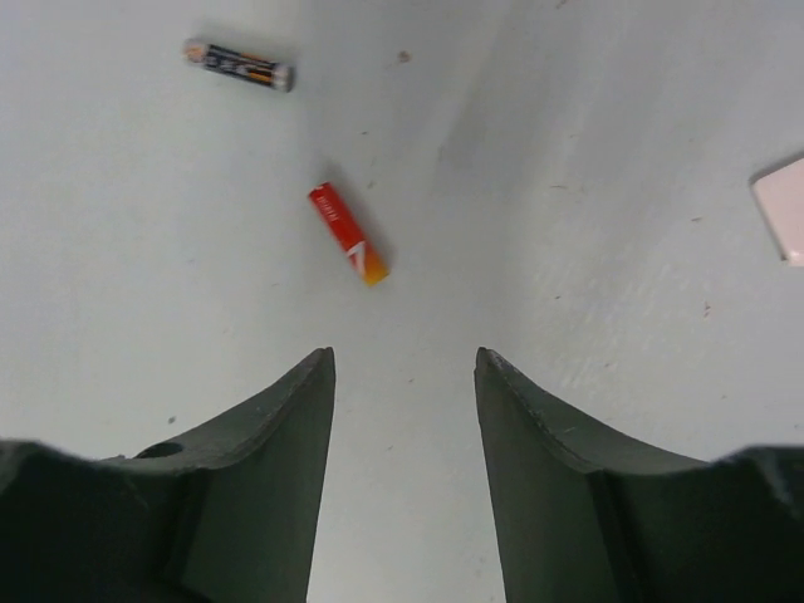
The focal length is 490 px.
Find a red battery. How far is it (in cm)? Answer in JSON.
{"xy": [324, 197], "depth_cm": 18.5}
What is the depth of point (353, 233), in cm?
18.7
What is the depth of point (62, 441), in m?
0.245
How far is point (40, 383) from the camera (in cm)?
23.8
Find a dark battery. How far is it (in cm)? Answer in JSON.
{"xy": [271, 74], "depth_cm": 17.8}
